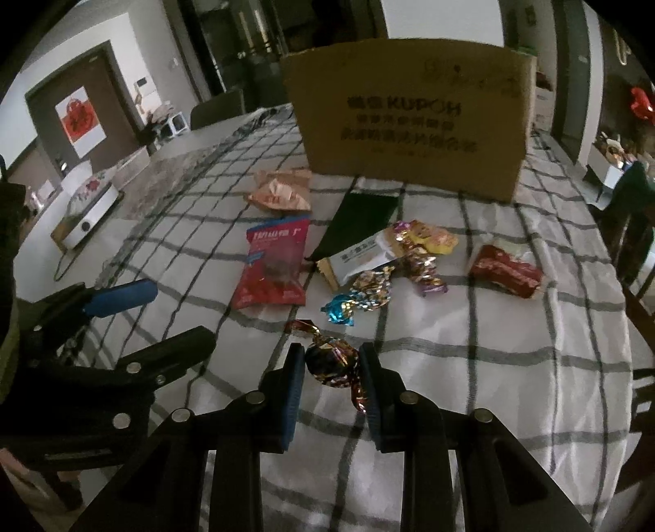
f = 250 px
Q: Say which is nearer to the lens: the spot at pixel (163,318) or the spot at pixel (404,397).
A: That's the spot at pixel (404,397).
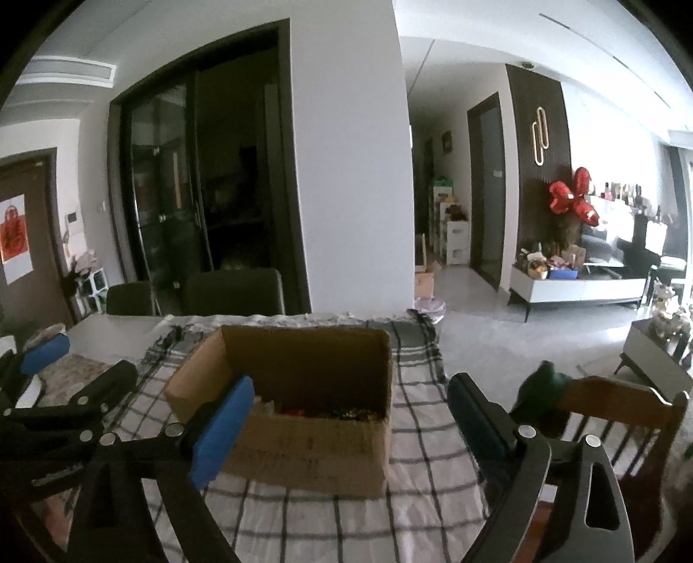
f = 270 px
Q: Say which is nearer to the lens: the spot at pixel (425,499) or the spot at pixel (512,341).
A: That's the spot at pixel (425,499).
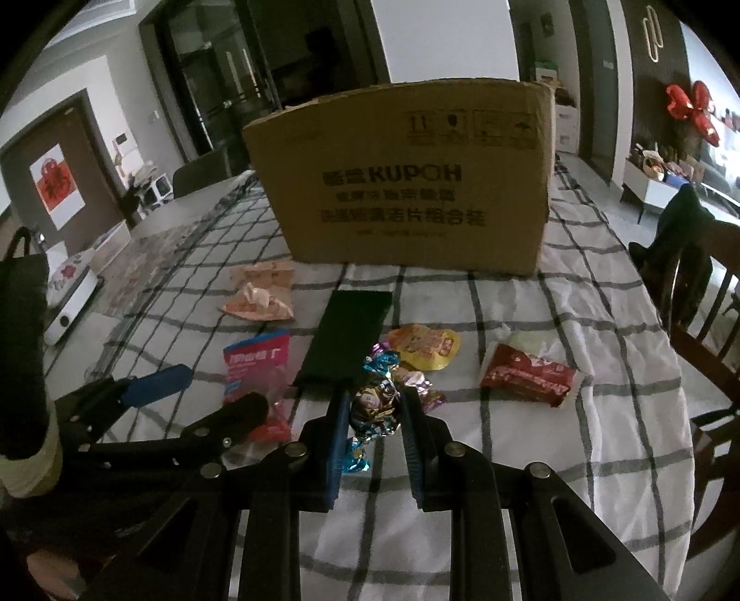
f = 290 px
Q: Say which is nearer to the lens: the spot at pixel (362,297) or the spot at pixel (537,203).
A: That's the spot at pixel (537,203).
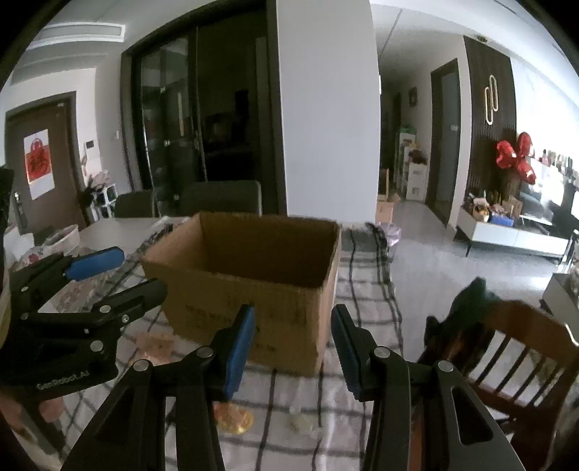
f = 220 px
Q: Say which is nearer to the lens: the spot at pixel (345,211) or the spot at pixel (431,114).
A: That's the spot at pixel (345,211).
